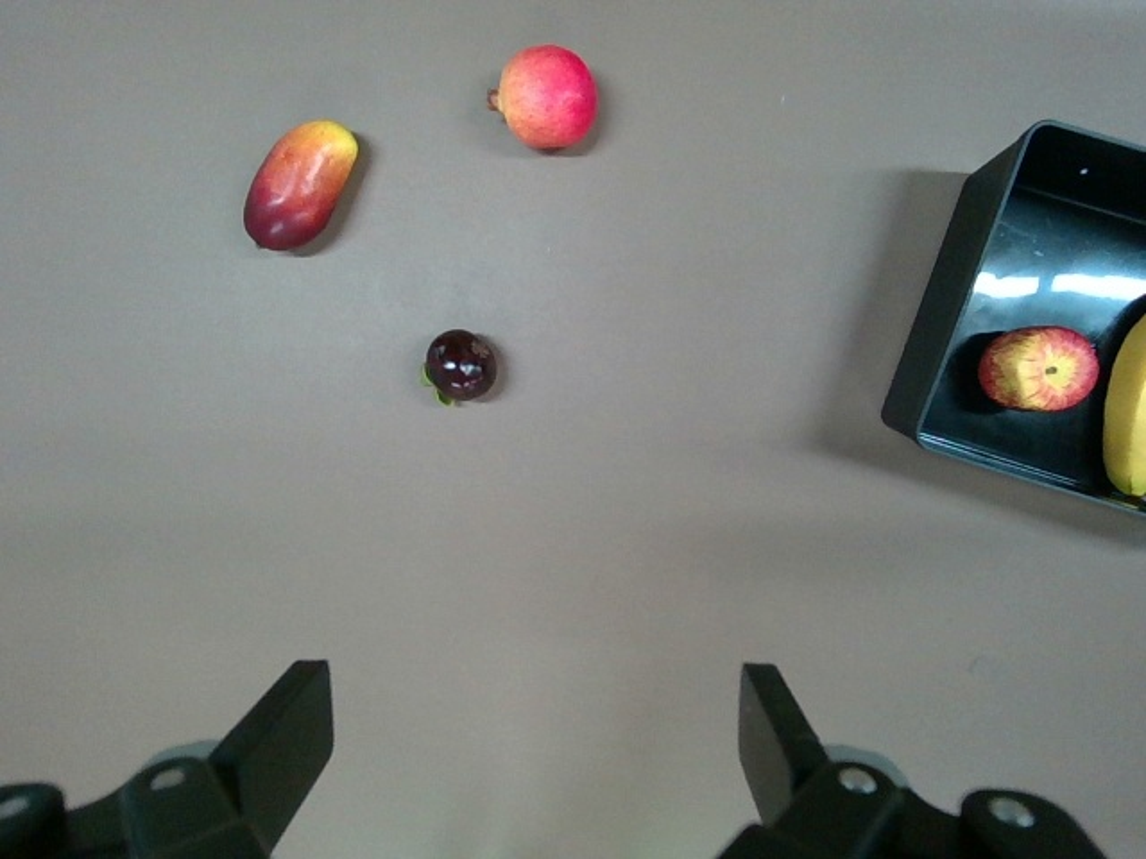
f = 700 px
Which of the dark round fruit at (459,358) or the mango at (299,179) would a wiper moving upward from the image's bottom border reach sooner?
The dark round fruit
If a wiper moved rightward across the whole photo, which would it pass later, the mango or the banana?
The banana
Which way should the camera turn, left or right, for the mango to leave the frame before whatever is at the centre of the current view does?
Right
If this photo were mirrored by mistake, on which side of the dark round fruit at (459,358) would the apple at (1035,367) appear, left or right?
Left
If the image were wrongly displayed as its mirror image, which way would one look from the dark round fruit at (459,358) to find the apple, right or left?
Left
